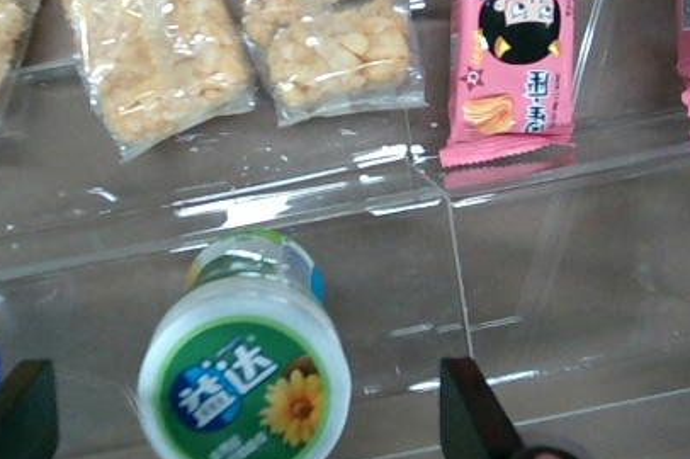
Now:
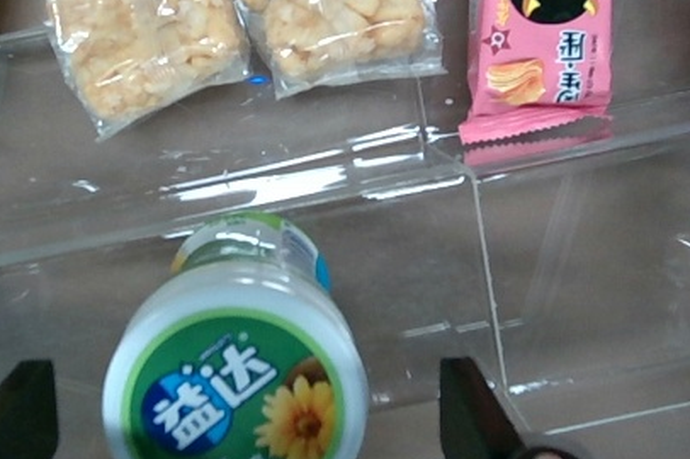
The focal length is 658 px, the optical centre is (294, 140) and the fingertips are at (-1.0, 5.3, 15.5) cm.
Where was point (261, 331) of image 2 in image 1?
[265, 334]
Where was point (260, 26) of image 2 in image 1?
[265, 60]
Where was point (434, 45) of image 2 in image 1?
[417, 81]
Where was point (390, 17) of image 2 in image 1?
[379, 57]
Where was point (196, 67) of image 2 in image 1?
[208, 98]
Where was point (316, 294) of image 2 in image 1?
[310, 304]
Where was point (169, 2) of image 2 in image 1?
[184, 40]
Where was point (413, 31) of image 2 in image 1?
[400, 68]
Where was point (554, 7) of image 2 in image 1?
[523, 50]
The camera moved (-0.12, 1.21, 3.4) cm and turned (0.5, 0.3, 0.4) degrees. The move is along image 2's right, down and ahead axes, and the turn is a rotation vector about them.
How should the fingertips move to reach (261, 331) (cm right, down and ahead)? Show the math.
Match in image 1: (265, 334)
Lens distortion: small, but there's too little parallax to triangulate reliably
Depth by eye: about 13.2 cm
Right of the camera = (x - centre x) * depth / focal length = (261 - 294) * 13.2 / 658 = -0.7 cm
Down from the camera = (y - centre y) * depth / focal length = (331 - 140) * 13.2 / 658 = 3.8 cm
Offset = (right, down, depth) - fingertips = (-0.7, 3.8, 13.2) - (-1.0, 5.3, 15.5) = (0.3, -1.5, -2.3) cm
If I closed now, would that point be between the fingertips? maybe
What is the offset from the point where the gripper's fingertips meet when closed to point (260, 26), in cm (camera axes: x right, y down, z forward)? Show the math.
Match in image 1: (265, 60)
Lens distortion: small
With the camera's turn undone = (265, 60) rotated by (-0.5, -0.3, -0.4) degrees = (261, 66)
Shift in y = 66 - 26 = 40 px
Pixels from centre = 66 - 140 = -74 px
Depth = (focal length * move down - pixels from centre * move ahead) / shift = (658 * 1.21 - (-74) * 3.4) / 40 = (796.18 - (-251.6)) / 40 = 1047.78 / 40 = 26.2 cm
Right of the camera = (x - centre x) * depth / focal length = (260 - 294) * 26.2 / 658 = -1.4 cm
Down from the camera = (y - centre y) * depth / focal length = (26 - 140) * 26.2 / 658 = -4.5 cm
Offset = (right, down, depth) - fingertips = (-1.4, -4.5, 26.2) - (-1.0, 5.3, 15.5) = (-0.4, -9.8, 10.7) cm
If I closed now, would that point be between the fingertips? no
